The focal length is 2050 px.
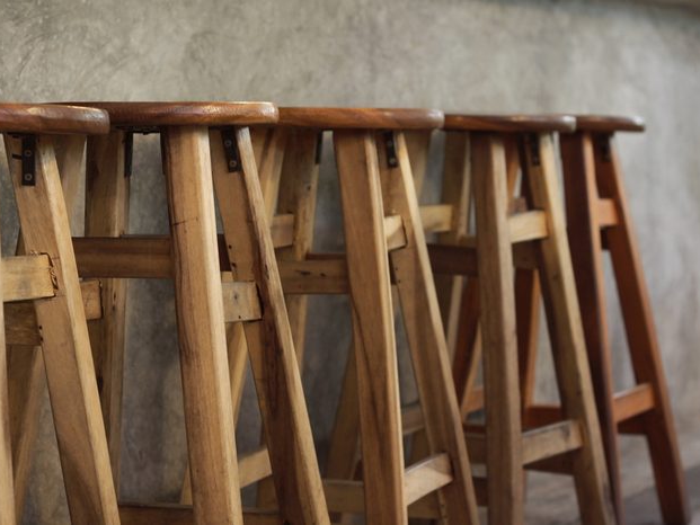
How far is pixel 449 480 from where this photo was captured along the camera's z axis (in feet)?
11.1

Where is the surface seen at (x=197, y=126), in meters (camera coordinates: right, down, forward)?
(-0.19, -0.17, 2.56)

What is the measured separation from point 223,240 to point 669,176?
9.41ft

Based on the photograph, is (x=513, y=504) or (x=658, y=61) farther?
(x=658, y=61)

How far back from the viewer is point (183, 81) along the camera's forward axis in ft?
11.5

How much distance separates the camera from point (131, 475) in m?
3.52

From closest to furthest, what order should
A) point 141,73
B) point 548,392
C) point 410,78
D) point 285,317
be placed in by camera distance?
point 285,317 → point 141,73 → point 410,78 → point 548,392

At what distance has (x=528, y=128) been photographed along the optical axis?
3693 millimetres

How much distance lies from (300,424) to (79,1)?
2.69 feet

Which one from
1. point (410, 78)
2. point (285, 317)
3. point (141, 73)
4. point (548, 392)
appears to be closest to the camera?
point (285, 317)

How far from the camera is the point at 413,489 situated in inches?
128

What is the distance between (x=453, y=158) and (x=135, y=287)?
106 cm

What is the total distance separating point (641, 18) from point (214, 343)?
331 cm

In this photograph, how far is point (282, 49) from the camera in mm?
3830

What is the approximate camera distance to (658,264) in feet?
19.1

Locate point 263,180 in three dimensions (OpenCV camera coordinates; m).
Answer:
(-0.14, -0.13, 3.39)

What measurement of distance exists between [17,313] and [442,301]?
1.85 metres

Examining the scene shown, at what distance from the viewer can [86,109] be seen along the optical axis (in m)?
2.31

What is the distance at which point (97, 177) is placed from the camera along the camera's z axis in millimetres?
3032

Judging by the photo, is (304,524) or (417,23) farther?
(417,23)

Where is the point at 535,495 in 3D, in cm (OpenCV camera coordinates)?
(44, 55, 481)

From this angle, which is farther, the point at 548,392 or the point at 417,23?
the point at 548,392

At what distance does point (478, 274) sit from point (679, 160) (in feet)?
7.82
